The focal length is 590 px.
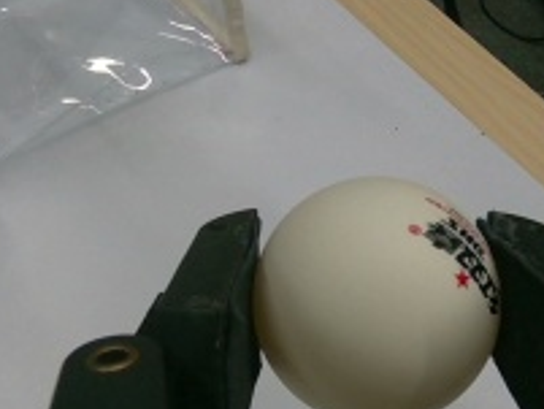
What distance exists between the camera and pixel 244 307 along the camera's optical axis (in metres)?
0.083

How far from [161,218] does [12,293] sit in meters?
0.073

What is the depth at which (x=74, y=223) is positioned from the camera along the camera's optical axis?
0.286 m

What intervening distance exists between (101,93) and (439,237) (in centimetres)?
28.4

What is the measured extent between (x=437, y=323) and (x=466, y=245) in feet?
0.043

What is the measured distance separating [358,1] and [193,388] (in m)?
0.422

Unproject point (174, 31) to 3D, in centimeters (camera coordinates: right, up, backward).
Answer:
(-5.9, 10.6, -37.0)

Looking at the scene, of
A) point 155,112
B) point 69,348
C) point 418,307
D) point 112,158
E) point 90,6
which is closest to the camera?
point 418,307

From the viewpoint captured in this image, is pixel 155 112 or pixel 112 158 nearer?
pixel 112 158

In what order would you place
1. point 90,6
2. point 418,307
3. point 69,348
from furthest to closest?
1. point 90,6
2. point 69,348
3. point 418,307

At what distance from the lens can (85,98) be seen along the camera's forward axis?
0.329 m

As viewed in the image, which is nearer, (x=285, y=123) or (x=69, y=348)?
(x=69, y=348)

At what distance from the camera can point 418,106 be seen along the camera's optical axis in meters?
0.369

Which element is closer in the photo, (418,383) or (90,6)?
(418,383)

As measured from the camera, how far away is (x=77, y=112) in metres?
0.323

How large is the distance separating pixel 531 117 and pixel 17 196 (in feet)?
1.111

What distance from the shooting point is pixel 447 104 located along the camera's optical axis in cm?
37.6

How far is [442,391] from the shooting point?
81 mm

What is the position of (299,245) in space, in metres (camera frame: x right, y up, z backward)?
(0.004, -0.006, -0.086)

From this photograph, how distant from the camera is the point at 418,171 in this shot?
0.339 metres

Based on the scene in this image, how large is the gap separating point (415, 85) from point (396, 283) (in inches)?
12.75

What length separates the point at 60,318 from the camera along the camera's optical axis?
0.259m

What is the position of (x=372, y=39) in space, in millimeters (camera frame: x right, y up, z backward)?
(68, 112, -398)
